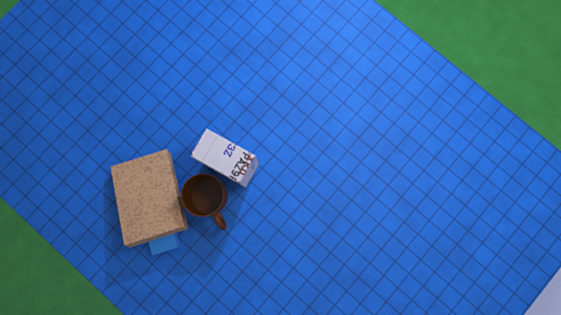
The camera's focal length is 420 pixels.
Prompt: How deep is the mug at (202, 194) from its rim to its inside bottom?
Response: 2.8 inches

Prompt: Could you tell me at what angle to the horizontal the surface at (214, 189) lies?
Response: 0 deg

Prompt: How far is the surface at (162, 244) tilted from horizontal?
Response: 0 deg

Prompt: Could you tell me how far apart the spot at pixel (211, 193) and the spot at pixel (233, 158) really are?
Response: 5.3 inches

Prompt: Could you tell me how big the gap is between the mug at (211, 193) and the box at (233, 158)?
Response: 0.4 inches

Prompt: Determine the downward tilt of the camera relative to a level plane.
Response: 83 deg

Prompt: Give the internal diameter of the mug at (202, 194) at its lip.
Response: 2.7 inches

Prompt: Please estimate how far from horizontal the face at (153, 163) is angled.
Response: 13 deg

